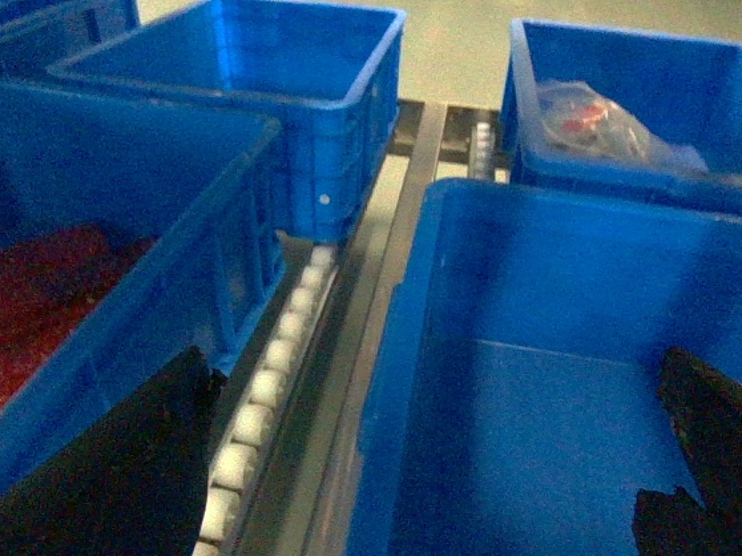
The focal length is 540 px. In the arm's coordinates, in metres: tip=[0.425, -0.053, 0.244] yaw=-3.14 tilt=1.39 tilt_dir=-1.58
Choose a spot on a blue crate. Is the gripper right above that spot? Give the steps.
Blue crate: pixel (516, 430)
Where the gripper would land: below the image
Error right in the image ≈ 0.097 m
Error up in the image ≈ 0.154 m
Image right, in the arm's axes = (cos(yaw), sin(yaw)) = (cos(-3.14), sin(-3.14)) = (-1.000, -0.002)
Image up, in the arm's axes = (-sin(yaw), cos(yaw)) = (0.002, -1.000)
Move = error right · image right + error up · image up = 0.097 · (-1.000, -0.002) + 0.154 · (0.002, -1.000) = (-0.097, -0.154) m
New position = tip + move = (0.425, -0.053) + (-0.097, -0.154) = (0.328, -0.207) m
Length of the move = √((-0.097)² + (-0.154)²) = 0.182 m
Lined up (within 0.02 m)? 0.182 ≥ 0.02, so no
